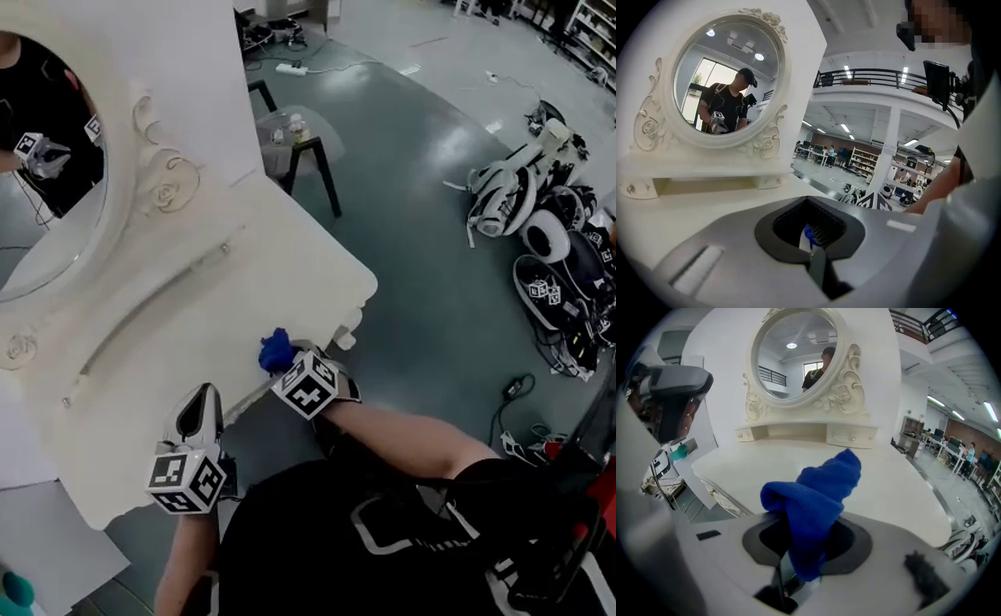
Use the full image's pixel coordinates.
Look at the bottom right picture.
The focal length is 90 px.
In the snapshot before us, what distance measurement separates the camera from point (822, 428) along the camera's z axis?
40.4cm

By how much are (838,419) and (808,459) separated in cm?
24.9

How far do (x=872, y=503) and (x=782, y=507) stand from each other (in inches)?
5.58

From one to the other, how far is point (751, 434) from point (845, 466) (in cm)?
51.5

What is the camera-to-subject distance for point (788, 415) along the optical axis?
1.401ft

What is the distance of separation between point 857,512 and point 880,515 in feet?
0.13

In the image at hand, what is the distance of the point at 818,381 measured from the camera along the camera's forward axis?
30.0 centimetres

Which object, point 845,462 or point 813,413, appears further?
point 813,413

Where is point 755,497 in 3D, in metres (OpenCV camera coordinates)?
(-0.101, 0.063, 0.147)

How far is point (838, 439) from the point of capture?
300 millimetres

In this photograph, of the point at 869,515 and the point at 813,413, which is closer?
the point at 869,515

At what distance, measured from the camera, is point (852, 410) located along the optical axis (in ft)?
1.06

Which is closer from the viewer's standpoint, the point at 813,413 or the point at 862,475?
the point at 862,475

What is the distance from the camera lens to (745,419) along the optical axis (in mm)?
556

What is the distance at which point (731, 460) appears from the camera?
273mm

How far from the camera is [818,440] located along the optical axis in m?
0.38

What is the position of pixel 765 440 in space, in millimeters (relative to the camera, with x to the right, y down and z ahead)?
(-227, -117, 435)

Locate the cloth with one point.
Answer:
(814, 494)
